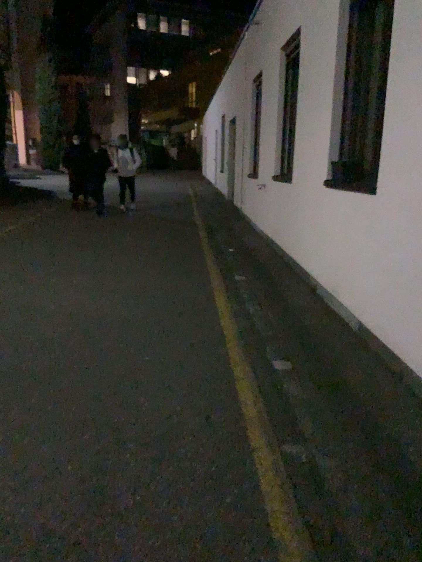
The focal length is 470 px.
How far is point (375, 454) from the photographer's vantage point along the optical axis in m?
2.22

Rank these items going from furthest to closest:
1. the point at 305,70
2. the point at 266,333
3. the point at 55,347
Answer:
the point at 305,70, the point at 266,333, the point at 55,347

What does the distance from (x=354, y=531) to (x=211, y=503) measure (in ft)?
1.86

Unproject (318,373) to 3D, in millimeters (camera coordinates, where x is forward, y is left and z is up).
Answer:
(3041, -699, -635)

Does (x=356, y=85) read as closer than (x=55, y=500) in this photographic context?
No

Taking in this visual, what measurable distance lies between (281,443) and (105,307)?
2.36m

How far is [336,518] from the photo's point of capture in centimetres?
188

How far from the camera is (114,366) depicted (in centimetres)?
312

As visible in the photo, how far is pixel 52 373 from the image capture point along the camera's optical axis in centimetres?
298

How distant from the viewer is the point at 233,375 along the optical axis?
3090 millimetres

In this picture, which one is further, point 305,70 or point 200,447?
point 305,70

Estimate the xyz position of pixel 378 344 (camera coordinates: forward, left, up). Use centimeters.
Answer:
(317, -113, -47)

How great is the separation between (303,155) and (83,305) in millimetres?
2641

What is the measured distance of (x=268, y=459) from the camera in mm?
2248

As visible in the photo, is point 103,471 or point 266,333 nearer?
point 103,471

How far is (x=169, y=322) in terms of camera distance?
3988 millimetres

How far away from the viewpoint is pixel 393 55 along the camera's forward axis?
9.45 feet

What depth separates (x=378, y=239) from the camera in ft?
10.2

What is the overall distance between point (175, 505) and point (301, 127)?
4.00m

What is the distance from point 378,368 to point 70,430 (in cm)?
193

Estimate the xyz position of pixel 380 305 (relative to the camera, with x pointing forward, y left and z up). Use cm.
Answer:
(310, -112, -20)

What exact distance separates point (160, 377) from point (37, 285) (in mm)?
2329

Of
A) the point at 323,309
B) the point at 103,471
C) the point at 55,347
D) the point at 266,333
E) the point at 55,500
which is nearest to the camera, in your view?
the point at 55,500
